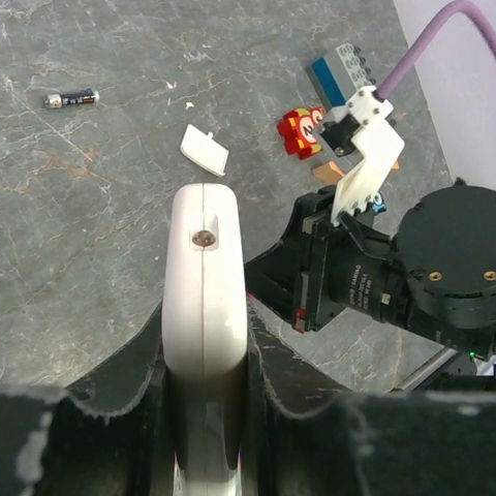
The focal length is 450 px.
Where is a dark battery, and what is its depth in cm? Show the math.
Position in the image: (57, 100)
Edges: (43, 102), (99, 95)
Apparent size = sqrt((99 - 43)^2 + (102 - 95)^2) = 56 px
Real size ≈ 4.4 cm
Distance from the camera = focal length * real size / apparent size = 450 * 4.4 / 56 = 35.4 cm
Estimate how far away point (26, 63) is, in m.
0.332
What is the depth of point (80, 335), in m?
0.314
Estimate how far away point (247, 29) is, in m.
0.495
